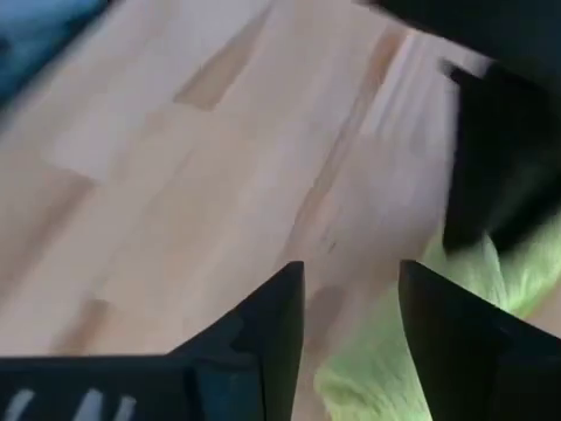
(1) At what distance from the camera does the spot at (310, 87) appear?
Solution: Approx. 248 millimeters
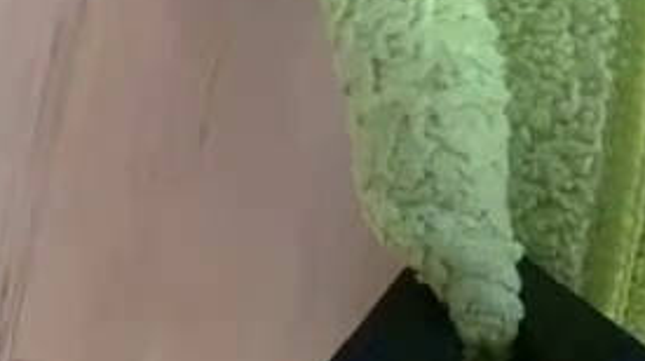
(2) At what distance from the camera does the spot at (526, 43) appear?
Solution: Approx. 107 millimeters
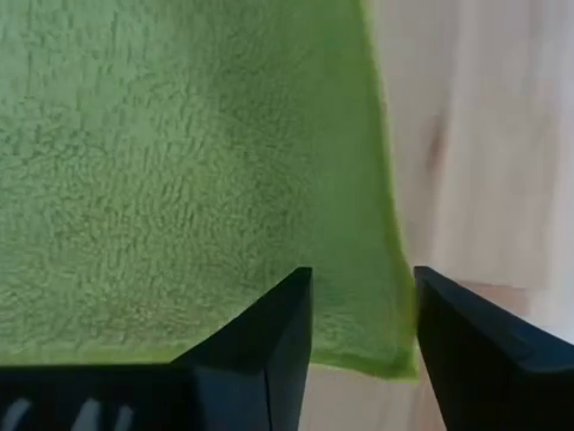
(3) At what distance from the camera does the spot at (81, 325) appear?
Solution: Approx. 117 millimeters
